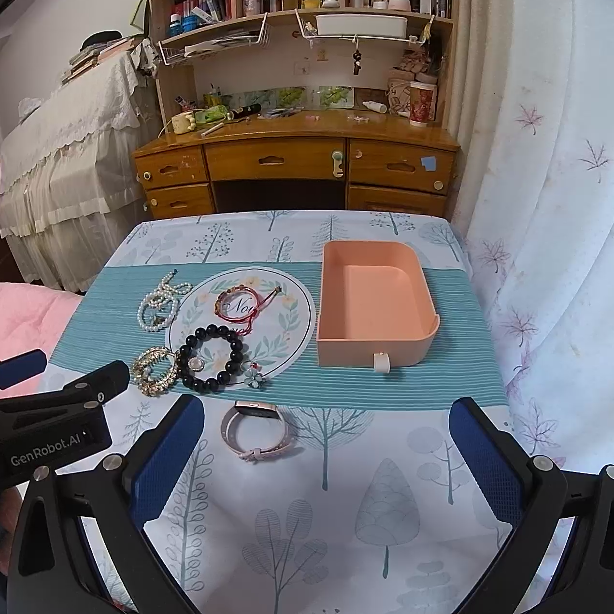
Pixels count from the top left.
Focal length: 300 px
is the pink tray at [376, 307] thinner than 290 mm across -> Yes
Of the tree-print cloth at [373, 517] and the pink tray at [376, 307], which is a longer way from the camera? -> The pink tray
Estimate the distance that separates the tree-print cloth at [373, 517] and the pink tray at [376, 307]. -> Approximately 257 mm
